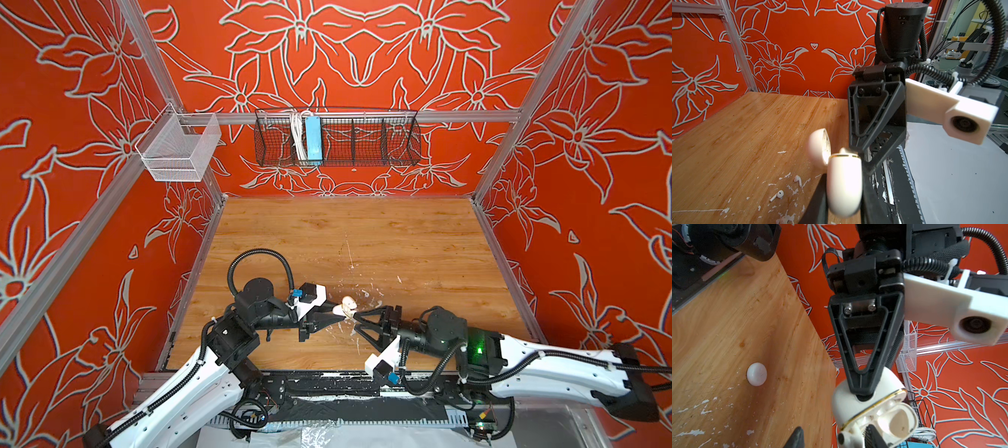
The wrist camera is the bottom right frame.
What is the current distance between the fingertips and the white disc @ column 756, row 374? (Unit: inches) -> 12.1in.
